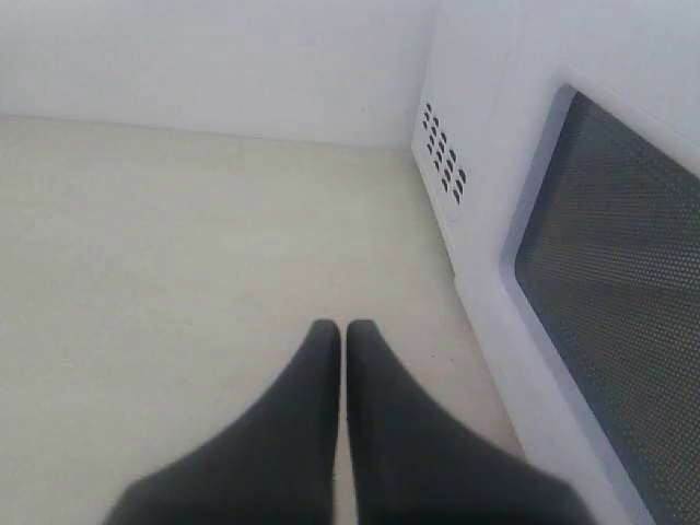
proximity winner the pale wall at x=220, y=54 vs the door at x=514, y=316:
The door
nearest to cam (the table at x=164, y=272|the point at x=387, y=79):
The table at x=164, y=272
which farther the point at x=429, y=97 vs the point at x=528, y=407:
The point at x=429, y=97
the point at x=289, y=45 depth value:
0.552 m
closer to viewer the point at x=272, y=287 vs the point at x=98, y=105:
The point at x=272, y=287
camera-to-point at x=408, y=33 distance:
0.546 m
